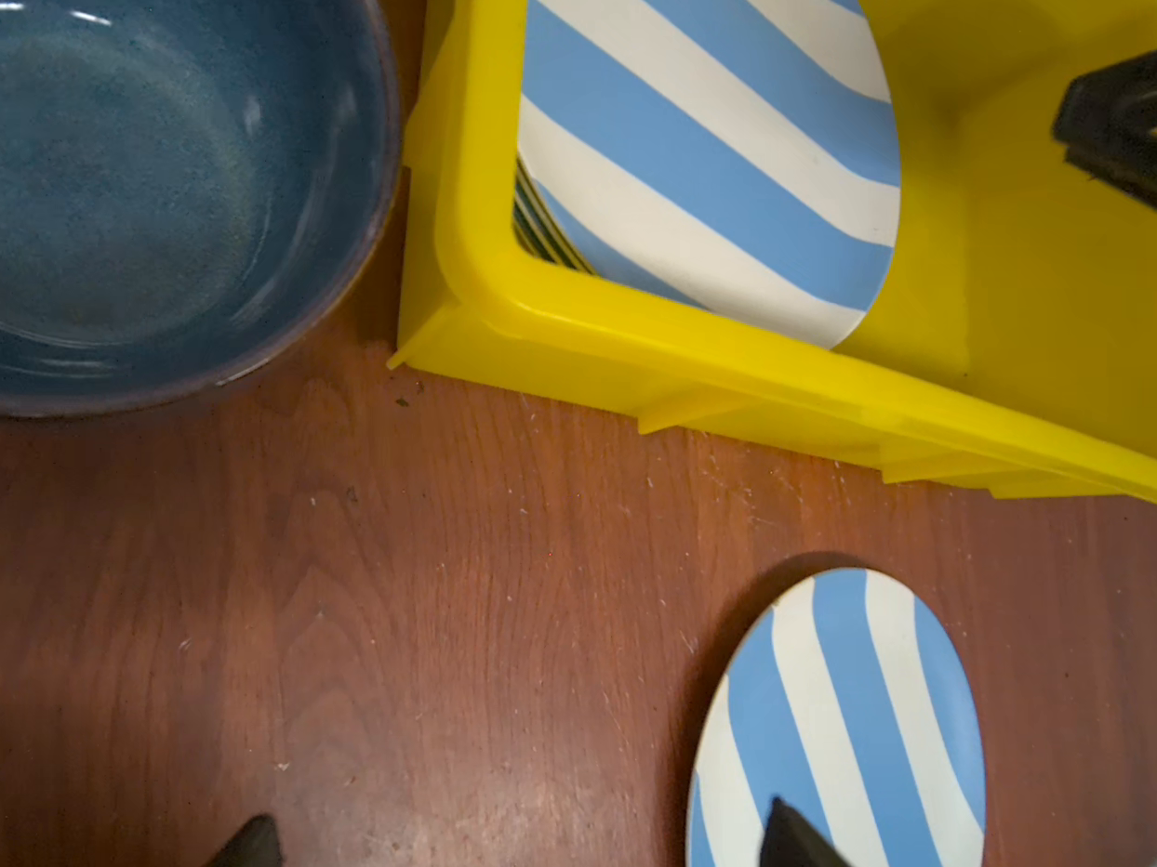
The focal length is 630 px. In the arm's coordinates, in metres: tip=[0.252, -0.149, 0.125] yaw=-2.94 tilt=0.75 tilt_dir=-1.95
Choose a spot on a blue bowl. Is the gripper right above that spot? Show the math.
Blue bowl: at (23, 139)
Spot straight below the gripper: (350, 705)
Gap right in the picture ≈ -0.092 m
Gap up in the picture ≈ 0.143 m
Picture right, in the arm's axes = (cos(yaw), sin(yaw)) = (cos(-2.94), sin(-2.94)) = (-0.980, -0.200)
Picture up, in the arm's axes = (-sin(yaw), cos(yaw)) = (0.200, -0.980)
Move = gap right × picture right + gap up × picture up = -0.092 × (-0.980, -0.200) + 0.143 × (0.200, -0.980) = (0.119, -0.122) m
New position = tip + move = (0.252, -0.149) + (0.119, -0.122) = (0.371, -0.271) m
Length of the move = √(0.119² + (-0.122)²) = 0.170 m
Lined up (within 0.02 m)? 0.170 ≥ 0.02, so no
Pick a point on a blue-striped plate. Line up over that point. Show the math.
Blue-striped plate: at (842, 728)
Spot straight below the gripper: (350, 705)
Gap right in the picture ≈ 0.227 m
Gap up in the picture ≈ -0.029 m
Picture right, in the arm's axes = (cos(yaw), sin(yaw)) = (cos(-2.94), sin(-2.94)) = (-0.980, -0.200)
Picture up, in the arm's axes = (-sin(yaw), cos(yaw)) = (0.200, -0.980)
Move = gap right × picture right + gap up × picture up = 0.227 × (-0.980, -0.200) + (-0.029) × (0.200, -0.980) = (-0.228, -0.017) m
New position = tip + move = (0.252, -0.149) + (-0.228, -0.017) = (0.024, -0.166) m
Length of the move = √((-0.228)² + (-0.017)²) = 0.229 m
Lined up already (within 0.02 m)? 0.229 ≥ 0.02, so no
